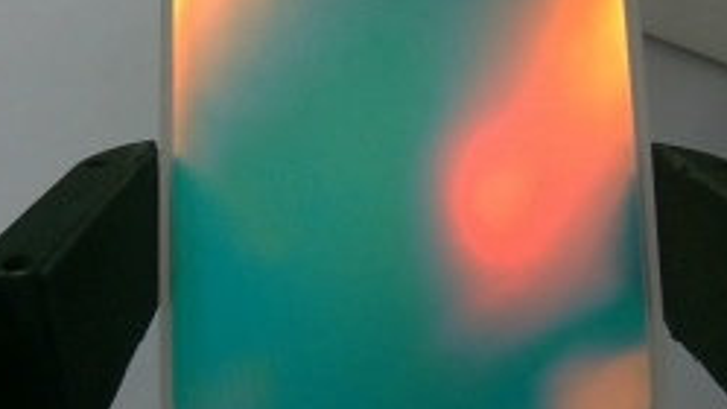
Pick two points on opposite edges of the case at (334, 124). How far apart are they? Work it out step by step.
True size: about 7.0 cm
Edge pixels: (170, 128), (637, 118)
Size in pixels = sqrt((637 - 170)^2 + (128 - 118)^2) = 467 px
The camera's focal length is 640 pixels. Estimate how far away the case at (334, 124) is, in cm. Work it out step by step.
Depth = focal length * true size / size in pixels = 640 * 7.0 / 467 = 9.6 cm
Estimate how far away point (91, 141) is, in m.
0.245
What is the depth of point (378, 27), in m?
0.096
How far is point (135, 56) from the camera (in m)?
0.271
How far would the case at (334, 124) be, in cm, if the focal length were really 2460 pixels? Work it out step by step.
Depth = focal length * true size / size in pixels = 2460 * 7.0 / 467 = 36.9 cm
